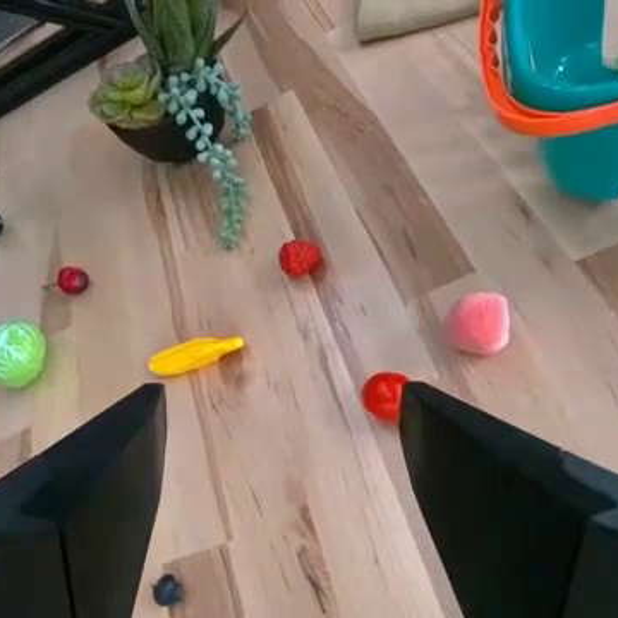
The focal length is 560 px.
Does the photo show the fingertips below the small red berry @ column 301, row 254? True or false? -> True
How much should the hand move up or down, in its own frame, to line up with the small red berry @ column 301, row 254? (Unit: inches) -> Down: 1.3 in
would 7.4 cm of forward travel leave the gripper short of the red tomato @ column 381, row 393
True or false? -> True
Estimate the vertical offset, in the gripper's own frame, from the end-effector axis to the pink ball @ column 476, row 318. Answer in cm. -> Down: 4.3 cm
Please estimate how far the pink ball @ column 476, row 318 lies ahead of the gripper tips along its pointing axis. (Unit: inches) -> 6.2 in
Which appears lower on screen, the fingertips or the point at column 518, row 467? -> The point at column 518, row 467
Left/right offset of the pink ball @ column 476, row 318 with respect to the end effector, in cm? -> Right: 10.5 cm
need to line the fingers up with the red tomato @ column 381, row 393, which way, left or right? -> Right
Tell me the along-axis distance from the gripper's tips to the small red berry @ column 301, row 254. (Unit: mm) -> 241 mm
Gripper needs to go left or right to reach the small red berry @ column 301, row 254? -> Right
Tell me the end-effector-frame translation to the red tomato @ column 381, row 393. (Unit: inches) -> Right: 2.4 in / down: 3.3 in / forward: 6.0 in
